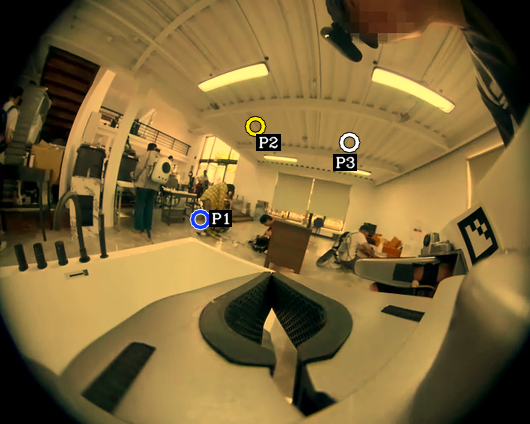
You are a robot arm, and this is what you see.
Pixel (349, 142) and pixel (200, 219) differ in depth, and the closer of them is pixel (349, 142).
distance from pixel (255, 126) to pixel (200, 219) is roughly 3.11m
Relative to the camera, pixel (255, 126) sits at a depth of 3.00m.
